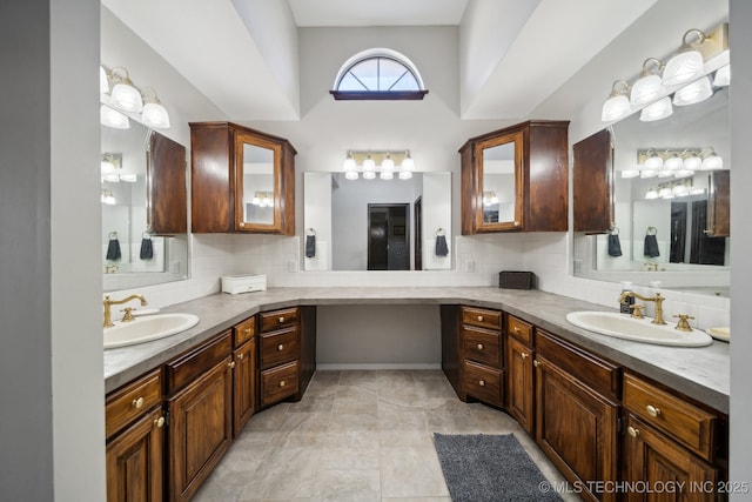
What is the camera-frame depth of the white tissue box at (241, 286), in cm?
249.5
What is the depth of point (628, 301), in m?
1.637
